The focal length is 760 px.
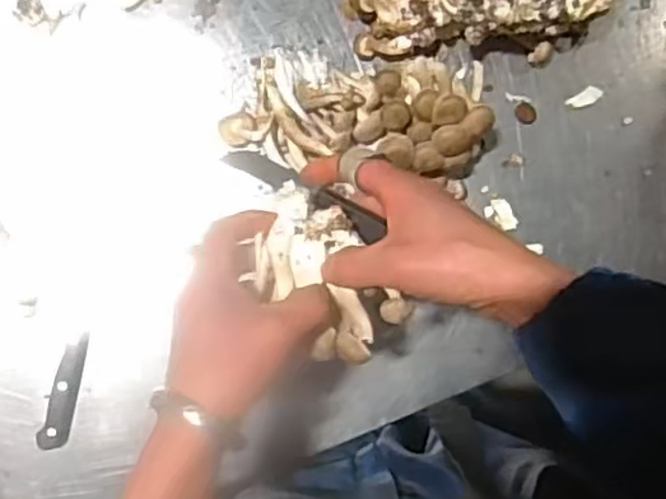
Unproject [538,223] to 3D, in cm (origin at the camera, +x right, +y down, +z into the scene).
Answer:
(17.4, -2.3, 64.4)

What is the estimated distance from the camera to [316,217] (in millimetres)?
438

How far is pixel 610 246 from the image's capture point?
648mm

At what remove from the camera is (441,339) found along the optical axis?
63.9 cm

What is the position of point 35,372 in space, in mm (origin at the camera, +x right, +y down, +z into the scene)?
(-238, 98, 603)

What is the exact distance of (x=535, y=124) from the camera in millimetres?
648

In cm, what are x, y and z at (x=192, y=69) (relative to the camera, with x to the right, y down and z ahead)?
(-11.4, -14.7, 61.3)

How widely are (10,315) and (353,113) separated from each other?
317 millimetres

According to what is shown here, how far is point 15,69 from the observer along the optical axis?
0.595m

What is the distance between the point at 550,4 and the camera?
0.567 meters

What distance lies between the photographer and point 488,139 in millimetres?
645

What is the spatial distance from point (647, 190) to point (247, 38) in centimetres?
36.5

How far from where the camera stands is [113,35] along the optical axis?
1.999 ft

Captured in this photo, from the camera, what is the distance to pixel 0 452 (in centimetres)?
60.1
